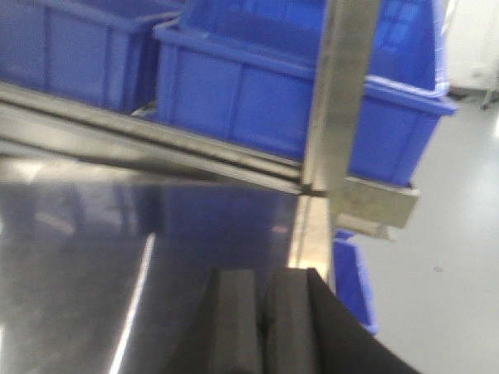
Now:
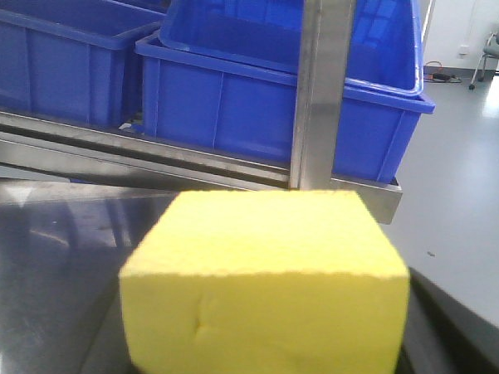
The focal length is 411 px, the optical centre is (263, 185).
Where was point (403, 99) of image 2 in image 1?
[423, 101]
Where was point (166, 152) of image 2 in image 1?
[178, 140]
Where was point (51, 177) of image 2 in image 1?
[61, 156]
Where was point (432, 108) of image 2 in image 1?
[453, 111]
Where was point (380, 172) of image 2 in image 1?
[396, 173]
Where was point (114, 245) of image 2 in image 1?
[120, 226]
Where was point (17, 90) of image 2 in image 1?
[33, 69]
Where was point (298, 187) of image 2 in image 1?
[311, 184]
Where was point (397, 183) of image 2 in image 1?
[413, 187]
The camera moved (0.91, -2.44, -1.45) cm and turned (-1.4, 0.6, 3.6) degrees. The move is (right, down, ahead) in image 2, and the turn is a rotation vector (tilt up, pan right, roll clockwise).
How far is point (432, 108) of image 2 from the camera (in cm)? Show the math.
Same point in image 1: (453, 111)
Lens distortion: small
Without the rotation = (453, 111) rotated by (1.4, -0.6, -3.6) degrees = (443, 89)
Parallax in y = 89 − 108 = -19 px
Pixels from centre = 89 − 185 = -96 px
Depth = (focal length × move down − pixels from centre × move ahead) ÷ parallax = (411 × (-2.44) − (-96) × (-1.45)) ÷ (-19) = (-1002.84 − 139.2) ÷ (-19) = -1142.04 ÷ (-19) = 60.1 cm
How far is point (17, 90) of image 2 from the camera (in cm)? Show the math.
Same point in image 1: (33, 69)
Lens distortion: small
Without the rotation = (33, 69) rotated by (1.4, -0.6, -3.6) degrees = (18, 72)
Parallax in y = 72 − 90 = -18 px
Pixels from centre = 72 − 185 = -113 px
Depth = (focal length × move down − pixels from centre × move ahead) ÷ parallax = (411 × (-2.44) − (-113) × (-1.45)) ÷ (-18) = (-1002.84 − 163.85) ÷ (-18) = -1166.69 ÷ (-18) = 64.8 cm
